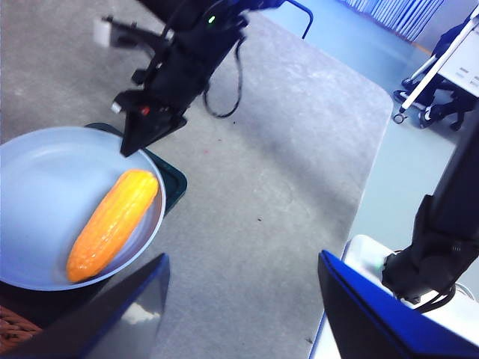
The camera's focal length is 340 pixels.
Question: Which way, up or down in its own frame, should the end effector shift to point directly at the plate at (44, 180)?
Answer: Move down.

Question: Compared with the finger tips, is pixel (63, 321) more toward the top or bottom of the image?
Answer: Pixel (63, 321) is nearer the bottom of the image than the finger tips.

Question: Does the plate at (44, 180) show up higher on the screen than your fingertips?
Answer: Yes.

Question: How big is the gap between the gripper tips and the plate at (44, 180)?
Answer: It's 0.379 metres.

